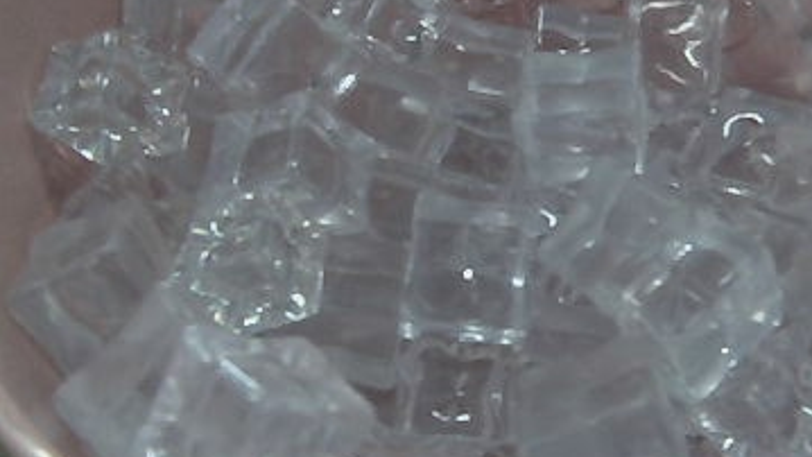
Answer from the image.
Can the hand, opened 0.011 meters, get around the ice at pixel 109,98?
no

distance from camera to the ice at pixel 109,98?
188 millimeters

